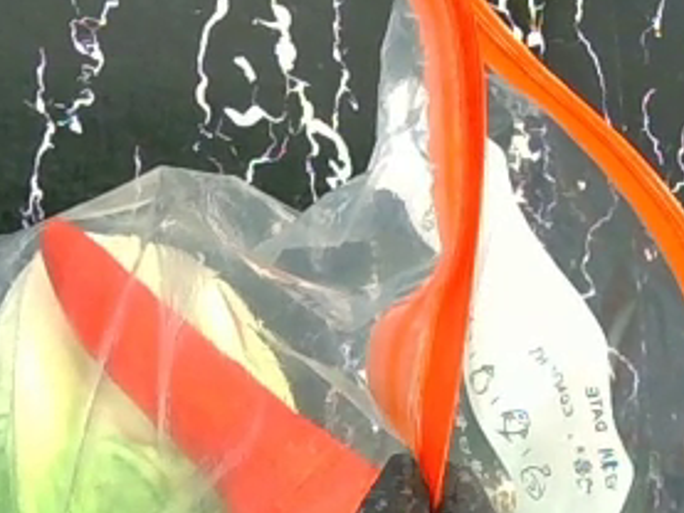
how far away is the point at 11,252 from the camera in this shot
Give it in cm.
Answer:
35.3 centimeters
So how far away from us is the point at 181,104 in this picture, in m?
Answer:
0.397 meters
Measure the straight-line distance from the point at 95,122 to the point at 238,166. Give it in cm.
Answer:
5.6 centimeters
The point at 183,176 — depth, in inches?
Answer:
15.1 inches
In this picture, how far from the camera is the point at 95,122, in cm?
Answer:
38.3 centimeters
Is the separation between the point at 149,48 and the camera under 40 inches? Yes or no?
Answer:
yes
